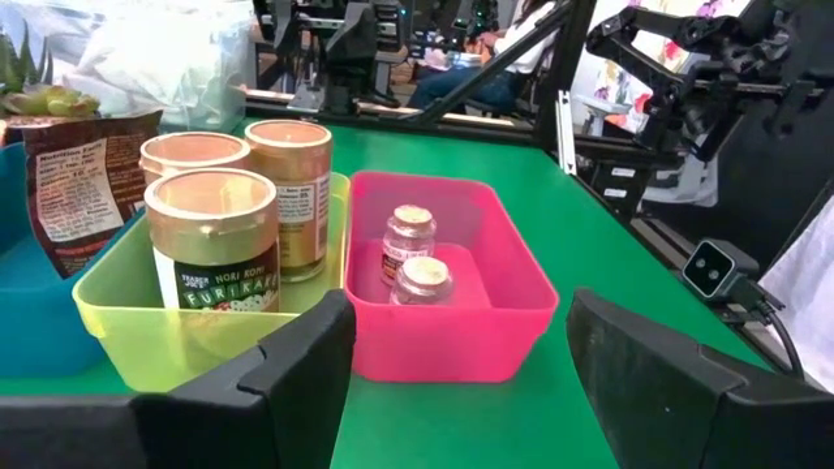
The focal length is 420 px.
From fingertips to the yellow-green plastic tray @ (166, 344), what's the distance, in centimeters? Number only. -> 18.3
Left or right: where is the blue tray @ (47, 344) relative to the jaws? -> left
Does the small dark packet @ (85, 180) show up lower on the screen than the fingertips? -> no
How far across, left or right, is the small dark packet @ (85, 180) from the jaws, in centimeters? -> 22.1 left
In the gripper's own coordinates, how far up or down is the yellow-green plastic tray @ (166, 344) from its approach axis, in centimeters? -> 7.1 down
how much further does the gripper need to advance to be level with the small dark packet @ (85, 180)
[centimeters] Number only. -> 16.1
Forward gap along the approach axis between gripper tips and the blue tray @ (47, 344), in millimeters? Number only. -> 96
